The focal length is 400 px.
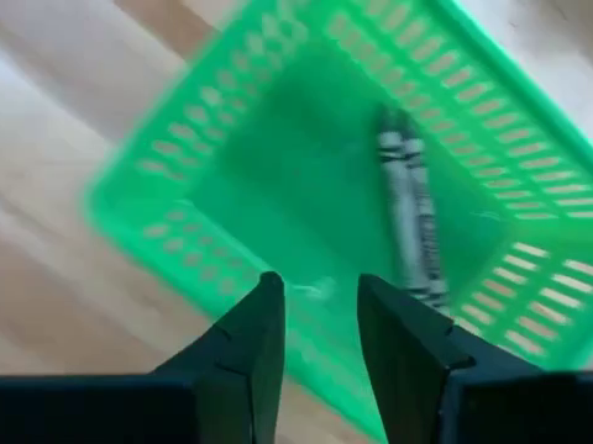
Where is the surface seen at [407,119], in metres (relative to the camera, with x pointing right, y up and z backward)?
(0.046, 0.043, -0.168)

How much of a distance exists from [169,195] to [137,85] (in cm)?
4.7

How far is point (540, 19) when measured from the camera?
177 millimetres

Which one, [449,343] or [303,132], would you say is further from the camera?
[303,132]

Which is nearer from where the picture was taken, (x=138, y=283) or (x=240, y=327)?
(x=240, y=327)

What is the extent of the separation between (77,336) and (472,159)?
0.179 meters

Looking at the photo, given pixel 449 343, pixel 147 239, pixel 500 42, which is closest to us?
pixel 449 343

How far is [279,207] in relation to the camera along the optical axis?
0.169 meters

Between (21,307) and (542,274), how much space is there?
0.211 m

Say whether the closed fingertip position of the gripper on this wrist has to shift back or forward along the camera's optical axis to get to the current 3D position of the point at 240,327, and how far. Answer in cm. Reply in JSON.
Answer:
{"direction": "back", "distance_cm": 3.7}

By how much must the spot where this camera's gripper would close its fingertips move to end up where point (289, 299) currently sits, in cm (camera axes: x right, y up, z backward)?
(-1.1, -1.4, -6.3)

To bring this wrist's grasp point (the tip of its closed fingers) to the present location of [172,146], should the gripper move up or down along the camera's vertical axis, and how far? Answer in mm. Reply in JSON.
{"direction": "up", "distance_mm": 42}

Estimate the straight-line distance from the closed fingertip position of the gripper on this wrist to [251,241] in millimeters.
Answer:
65

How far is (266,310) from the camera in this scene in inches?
3.18

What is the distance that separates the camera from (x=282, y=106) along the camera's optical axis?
0.541ft

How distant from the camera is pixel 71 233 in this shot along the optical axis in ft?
0.521

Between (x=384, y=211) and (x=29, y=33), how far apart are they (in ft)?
0.519

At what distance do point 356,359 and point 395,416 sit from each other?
0.105 meters

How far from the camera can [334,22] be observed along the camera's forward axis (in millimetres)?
147

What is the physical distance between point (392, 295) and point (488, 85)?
3.18 inches

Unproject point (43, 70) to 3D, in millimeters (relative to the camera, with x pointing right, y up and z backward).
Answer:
(-98, 59, -152)

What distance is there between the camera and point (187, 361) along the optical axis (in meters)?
0.060

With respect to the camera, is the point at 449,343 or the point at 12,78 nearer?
the point at 449,343

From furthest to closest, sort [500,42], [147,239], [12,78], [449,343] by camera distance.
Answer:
[500,42] → [12,78] → [147,239] → [449,343]

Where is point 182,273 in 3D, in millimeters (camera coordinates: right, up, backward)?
(-33, -15, -116)

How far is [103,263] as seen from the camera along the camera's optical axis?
0.162m

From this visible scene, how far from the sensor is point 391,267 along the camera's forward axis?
0.178 m
